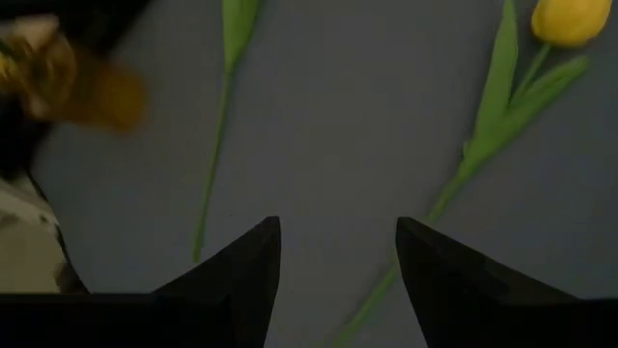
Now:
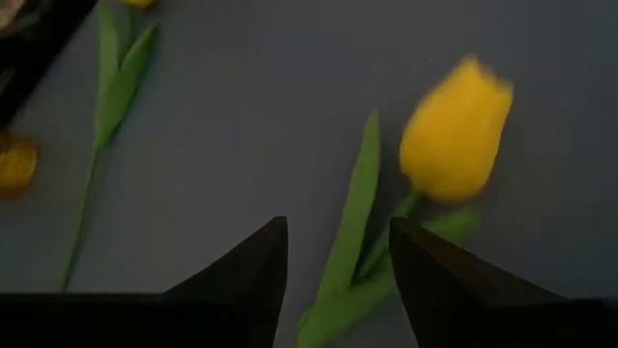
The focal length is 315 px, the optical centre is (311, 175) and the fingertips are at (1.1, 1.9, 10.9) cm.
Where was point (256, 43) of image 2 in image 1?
out of view
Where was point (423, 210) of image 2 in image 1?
[553, 57]
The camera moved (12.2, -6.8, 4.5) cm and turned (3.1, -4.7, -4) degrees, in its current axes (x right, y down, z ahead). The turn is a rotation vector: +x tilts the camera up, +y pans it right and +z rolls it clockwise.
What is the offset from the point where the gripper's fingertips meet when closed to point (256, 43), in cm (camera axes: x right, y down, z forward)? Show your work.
In image 1: out of view, so can't triangulate
Depth ≈ 19.4 cm
Right of the camera = (x - centre x) · depth / focal length = (256 - 311) · 19.4 / 315 = -3.4 cm
Down from the camera = (y - centre y) · depth / focal length = (43 - 175) · 19.4 / 315 = -8.1 cm
From the fingertips = (right, down, depth) - fingertips = (-3.4, -8.1, 19.4) - (1.1, 1.9, 10.9) = (-4.5, -10.0, 8.5) cm
Between the fingers? no
